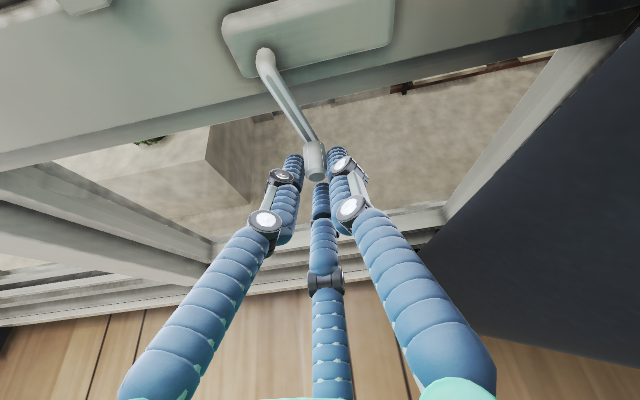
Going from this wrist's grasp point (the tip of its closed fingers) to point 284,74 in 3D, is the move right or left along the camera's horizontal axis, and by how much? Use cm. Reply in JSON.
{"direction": "left", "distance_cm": 2.3}

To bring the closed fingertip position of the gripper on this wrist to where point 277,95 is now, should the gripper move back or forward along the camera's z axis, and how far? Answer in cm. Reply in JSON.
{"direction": "back", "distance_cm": 3.9}

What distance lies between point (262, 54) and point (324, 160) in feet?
0.23

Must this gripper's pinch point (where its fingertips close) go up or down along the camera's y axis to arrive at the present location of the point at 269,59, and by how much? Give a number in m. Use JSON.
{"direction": "up", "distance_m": 0.054}

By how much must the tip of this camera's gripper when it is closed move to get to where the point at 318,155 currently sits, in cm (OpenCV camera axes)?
(0.0, -1.4, -1.0)

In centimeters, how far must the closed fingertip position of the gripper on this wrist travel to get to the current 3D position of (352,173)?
4.7

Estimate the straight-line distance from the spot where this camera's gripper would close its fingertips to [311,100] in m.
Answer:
0.08

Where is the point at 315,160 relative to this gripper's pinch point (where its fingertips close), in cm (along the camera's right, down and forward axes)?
(-0.2, -1.0, -1.2)

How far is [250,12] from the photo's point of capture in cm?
11.7

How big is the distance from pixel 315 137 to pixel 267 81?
5.3cm

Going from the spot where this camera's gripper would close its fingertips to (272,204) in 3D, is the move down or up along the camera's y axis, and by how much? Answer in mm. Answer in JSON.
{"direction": "down", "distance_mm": 18}

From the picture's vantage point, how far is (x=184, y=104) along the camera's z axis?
0.17 metres

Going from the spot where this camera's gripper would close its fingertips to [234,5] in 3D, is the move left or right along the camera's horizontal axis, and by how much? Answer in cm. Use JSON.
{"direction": "left", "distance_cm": 4.3}

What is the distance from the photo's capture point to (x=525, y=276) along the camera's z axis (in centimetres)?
16.0

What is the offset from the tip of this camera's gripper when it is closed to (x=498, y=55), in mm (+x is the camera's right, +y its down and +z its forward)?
(142, -98, 17)

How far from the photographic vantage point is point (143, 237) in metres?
0.44

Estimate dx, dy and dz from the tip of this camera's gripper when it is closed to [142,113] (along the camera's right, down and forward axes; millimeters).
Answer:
(-131, -48, 6)

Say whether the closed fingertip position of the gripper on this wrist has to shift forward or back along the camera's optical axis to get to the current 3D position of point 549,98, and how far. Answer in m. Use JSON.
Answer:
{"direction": "forward", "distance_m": 0.081}

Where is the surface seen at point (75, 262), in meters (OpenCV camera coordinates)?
(-0.424, 0.108, 0.403)
